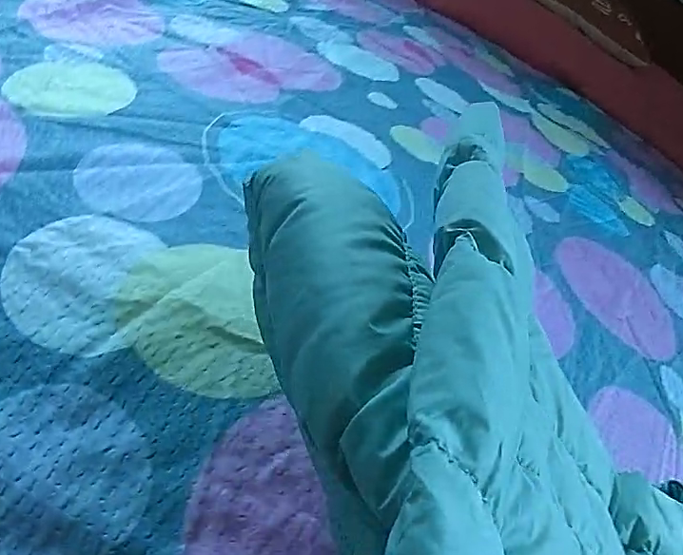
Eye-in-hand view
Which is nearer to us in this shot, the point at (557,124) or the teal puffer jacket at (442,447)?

the teal puffer jacket at (442,447)

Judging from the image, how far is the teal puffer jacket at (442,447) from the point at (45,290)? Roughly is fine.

22 cm

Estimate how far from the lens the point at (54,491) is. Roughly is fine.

19 cm

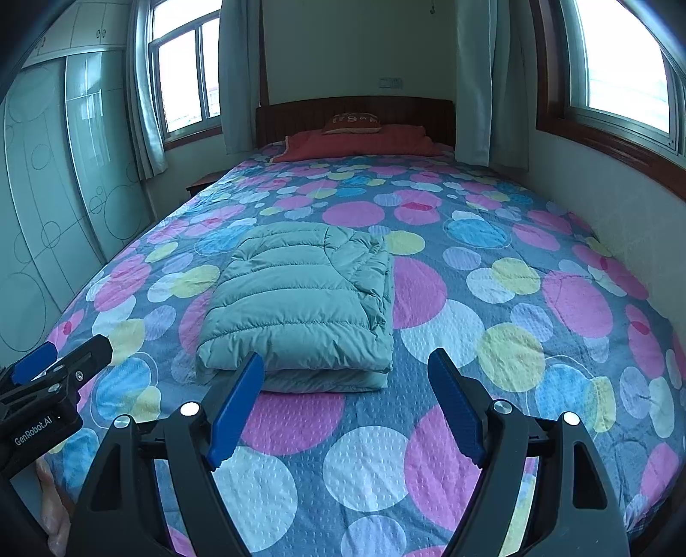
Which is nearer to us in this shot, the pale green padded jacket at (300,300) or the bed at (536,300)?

the pale green padded jacket

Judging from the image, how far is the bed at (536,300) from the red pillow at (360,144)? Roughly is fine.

130 cm

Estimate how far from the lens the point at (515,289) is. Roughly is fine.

38 cm

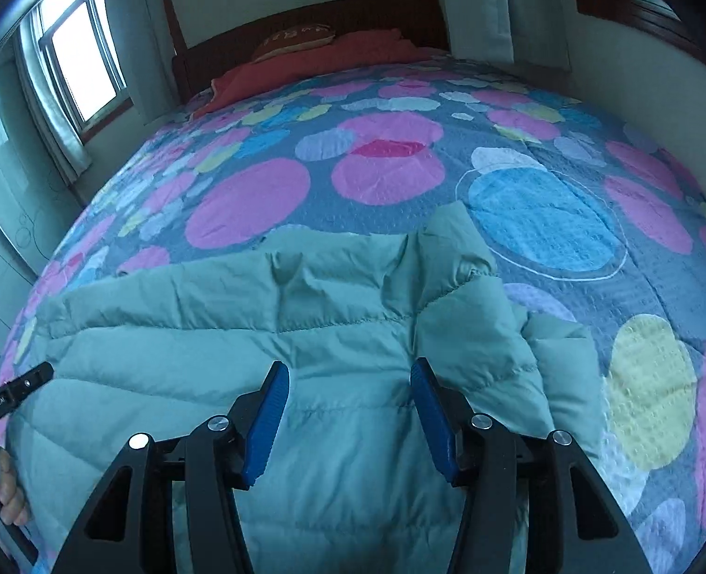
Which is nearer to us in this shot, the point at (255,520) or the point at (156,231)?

the point at (255,520)

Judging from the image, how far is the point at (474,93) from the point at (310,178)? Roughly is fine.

44 cm

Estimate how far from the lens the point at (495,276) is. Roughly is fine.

13 cm

